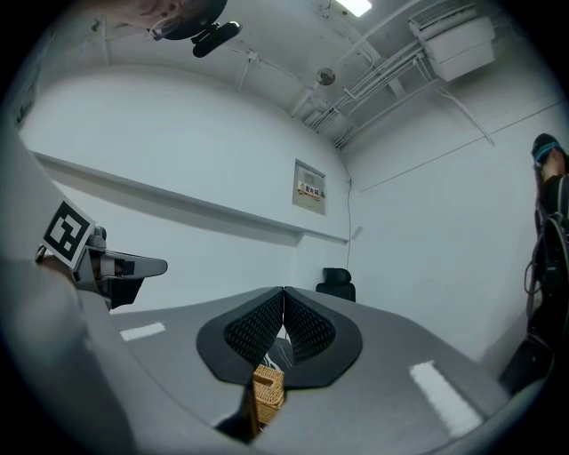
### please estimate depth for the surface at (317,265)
Looks like 47.7 inches.

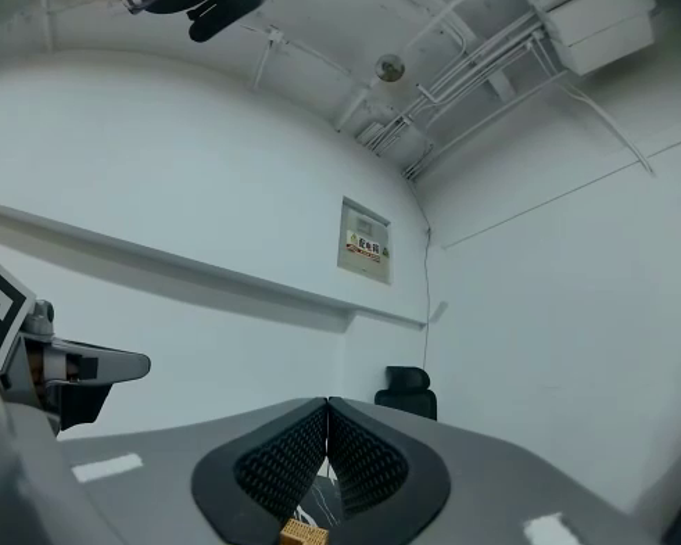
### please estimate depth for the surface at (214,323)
Looks like 33.4 inches.

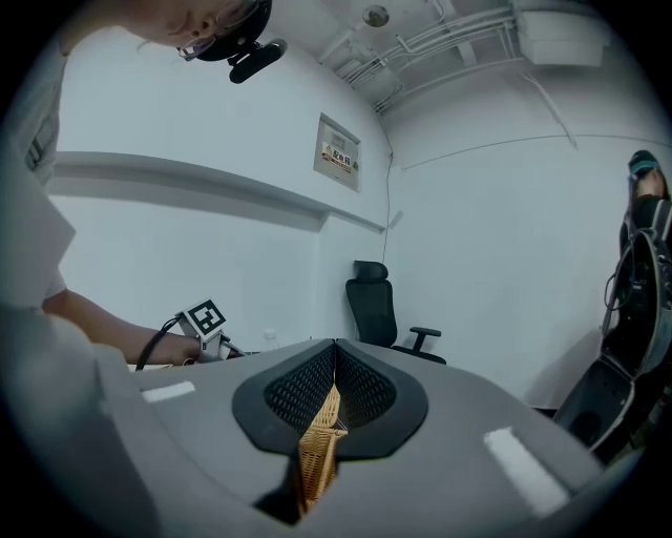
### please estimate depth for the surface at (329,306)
Looks like 40.7 inches.

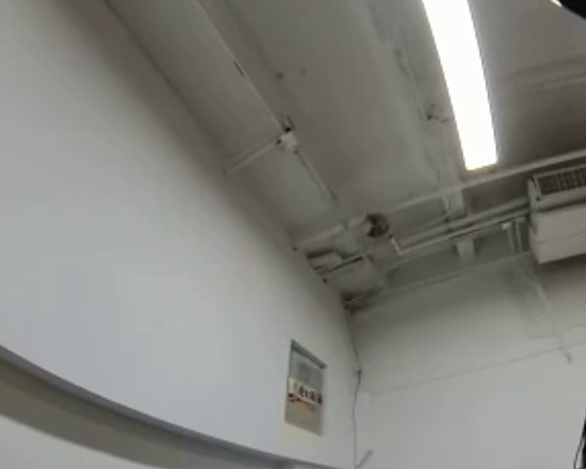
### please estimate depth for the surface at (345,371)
Looks like 91.1 inches.

